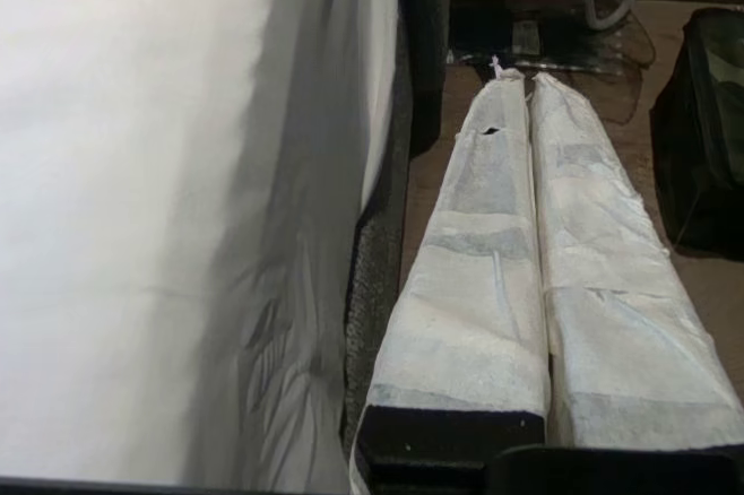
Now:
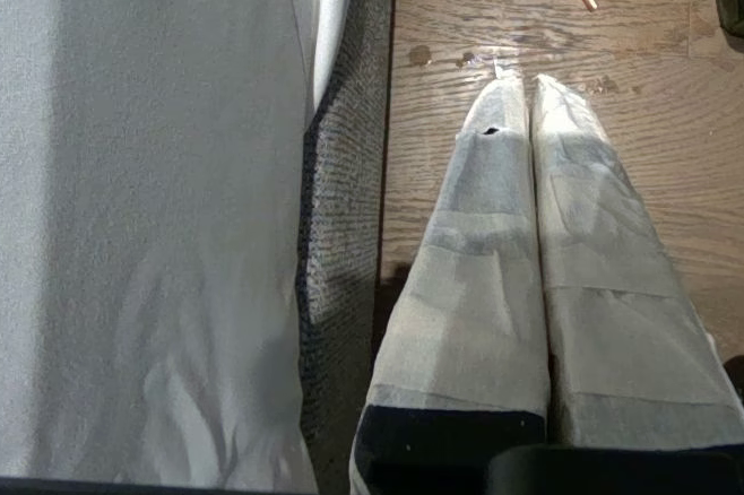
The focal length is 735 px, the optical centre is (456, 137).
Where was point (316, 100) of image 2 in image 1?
[362, 205]
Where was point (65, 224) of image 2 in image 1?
[291, 110]
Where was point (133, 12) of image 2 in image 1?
[314, 53]
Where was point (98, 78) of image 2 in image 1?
[304, 67]
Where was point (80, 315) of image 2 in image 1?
[289, 156]
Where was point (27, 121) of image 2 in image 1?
[288, 60]
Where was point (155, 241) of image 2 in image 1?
[308, 162]
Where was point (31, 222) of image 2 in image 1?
[285, 96]
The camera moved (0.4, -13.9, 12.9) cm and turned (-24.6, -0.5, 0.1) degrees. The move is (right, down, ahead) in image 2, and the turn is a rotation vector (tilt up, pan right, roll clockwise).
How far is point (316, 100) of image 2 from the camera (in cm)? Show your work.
In image 1: (362, 205)
Lens distortion: small
Corrected for the turn = (362, 205) rotated by (24.6, 0.5, -0.1) degrees = (363, -120)
Parallax in y = -120 − 100 = -220 px
Pixels from centre = -120 − 137 = -257 px
Depth = (focal length × move down − pixels from centre × move ahead) ÷ parallax = (735 × (-13.9) − (-257) × 12.9) ÷ (-220) = (-10216.5 − (-3315.3)) ÷ (-220) = -6901.2 ÷ (-220) = 31.4 cm
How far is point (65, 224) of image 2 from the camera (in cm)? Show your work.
In image 1: (291, 110)
Lens distortion: small
Corrected for the turn = (291, 110) rotated by (24.6, 0.5, -0.1) degrees = (278, -232)
Parallax in y = -232 − 224 = -456 px
Pixels from centre = -232 − 137 = -369 px
Depth = (focal length × move down − pixels from centre × move ahead) ÷ parallax = (735 × (-13.9) − (-369) × 12.9) ÷ (-456) = (-10216.5 − (-4760.1)) ÷ (-456) = -5456.4 ÷ (-456) = 12.0 cm
